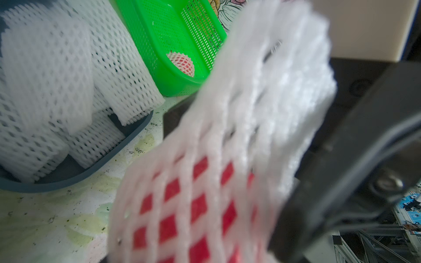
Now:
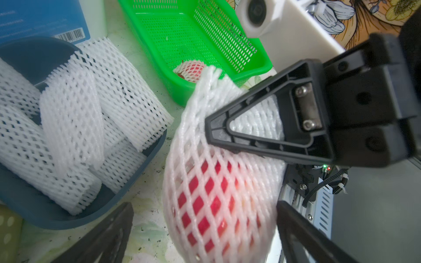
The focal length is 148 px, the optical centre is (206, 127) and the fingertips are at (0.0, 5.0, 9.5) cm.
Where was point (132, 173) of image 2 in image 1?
[107, 147]
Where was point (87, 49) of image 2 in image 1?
[76, 2]
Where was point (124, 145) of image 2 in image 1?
[101, 116]
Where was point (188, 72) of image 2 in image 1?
[176, 63]
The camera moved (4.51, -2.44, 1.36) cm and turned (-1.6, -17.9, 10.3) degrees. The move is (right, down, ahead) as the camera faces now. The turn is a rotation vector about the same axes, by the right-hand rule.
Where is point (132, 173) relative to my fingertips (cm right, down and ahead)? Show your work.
Match in image 1: (107, 147)
Lens distortion: small
Corrected for the turn = (107, 147) rotated by (1.6, 17.9, -10.3) degrees = (168, 152)
Disparity in x = 168 − 132 = 36 px
Pixels from centre = 168 − 206 = -38 px
Depth = (focal length × move right − pixels from centre × move ahead) ÷ disparity = (148 × 4.51 − (-38) × 1.36) ÷ 36 = (667.48 − (-51.68)) ÷ 36 = 719.16 ÷ 36 = 20.0 cm
Right of the camera ≈ -10.0 cm
Down from the camera ≈ 5.9 cm
From the fingertips = (right, down, depth) − fingertips = (-10.0, 5.9, 20.0) − (0.0, 5.0, 9.5) = (-10.0, 0.9, 10.5) cm
Between the fingers? no
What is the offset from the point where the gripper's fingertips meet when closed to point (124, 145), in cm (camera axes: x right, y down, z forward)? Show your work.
Match in image 1: (101, 116)
Lens distortion: small
Corrected for the turn = (101, 116) rotated by (1.6, 17.9, -10.3) degrees = (159, 126)
Disparity in x = 159 − 124 = 35 px
Pixels from centre = 159 − 206 = -47 px
Depth = (focal length × move right − pixels from centre × move ahead) ÷ disparity = (148 × 4.51 − (-47) × 1.36) ÷ 35 = (667.48 − (-63.92)) ÷ 35 = 731.4 ÷ 35 = 20.9 cm
Right of the camera ≈ -11.5 cm
Down from the camera ≈ 2.4 cm
From the fingertips = (right, down, depth) − fingertips = (-11.5, 2.4, 20.9) − (0.0, 5.0, 9.5) = (-11.5, -2.6, 11.4) cm
Between the fingers? no
